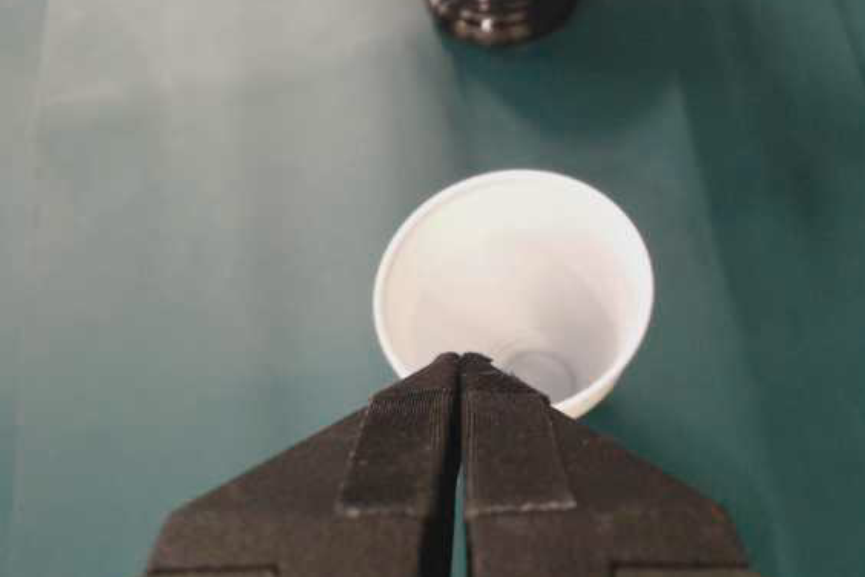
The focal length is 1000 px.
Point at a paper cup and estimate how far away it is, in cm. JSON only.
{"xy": [516, 283], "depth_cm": 33.2}
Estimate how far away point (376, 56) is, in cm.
41.5
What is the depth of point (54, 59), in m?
0.440
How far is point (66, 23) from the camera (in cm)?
44.8
